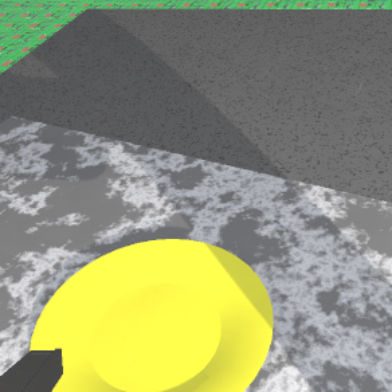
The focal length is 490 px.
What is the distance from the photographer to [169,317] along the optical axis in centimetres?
32.7

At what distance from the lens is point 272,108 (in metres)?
0.542

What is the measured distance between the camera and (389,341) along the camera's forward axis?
293 mm

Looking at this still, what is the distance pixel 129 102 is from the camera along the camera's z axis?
594 millimetres

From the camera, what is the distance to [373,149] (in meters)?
0.457

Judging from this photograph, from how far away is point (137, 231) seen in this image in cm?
40.8

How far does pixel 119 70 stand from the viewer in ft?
2.200

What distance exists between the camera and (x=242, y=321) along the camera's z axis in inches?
12.11
